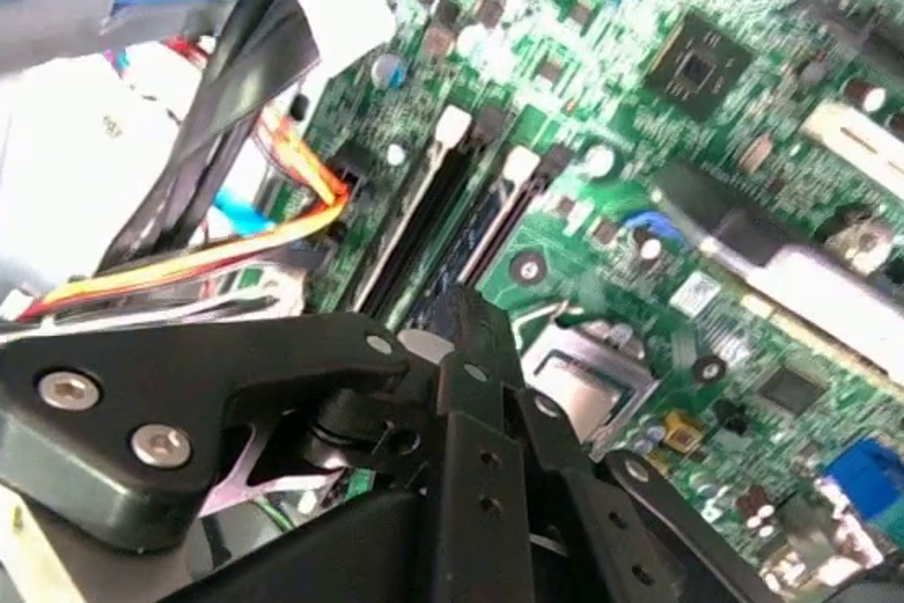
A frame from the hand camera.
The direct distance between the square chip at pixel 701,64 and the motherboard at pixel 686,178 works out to 4.9 cm.
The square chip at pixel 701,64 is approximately 2.2 cm in width.
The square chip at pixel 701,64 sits 17.4 cm from the camera.
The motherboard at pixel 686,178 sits 14.8 cm from the camera.
